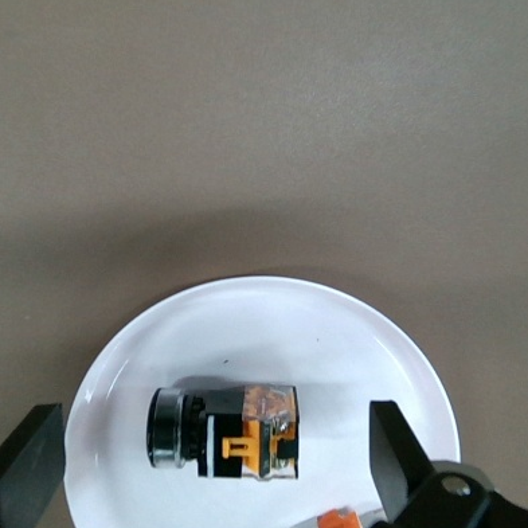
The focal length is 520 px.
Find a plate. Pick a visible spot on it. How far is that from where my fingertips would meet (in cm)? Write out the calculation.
Where the fingertips would meet: at (215, 411), depth ≈ 16.4 cm
Plate: at (225, 333), depth ≈ 24.9 cm
Ahead = object depth − fingertip depth = 24.9 − 16.4 = 8.5 cm
Right of the fingertips ≈ -0.1 cm
Down from the fingertips ≈ -0.6 cm
Distance = √(ahead² + right² + down²) = √(8.5² + (-0.1)² + (-0.6)²) = 8.5 cm
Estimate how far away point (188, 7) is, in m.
0.238
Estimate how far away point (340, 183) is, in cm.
24.6
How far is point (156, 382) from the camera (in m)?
0.252
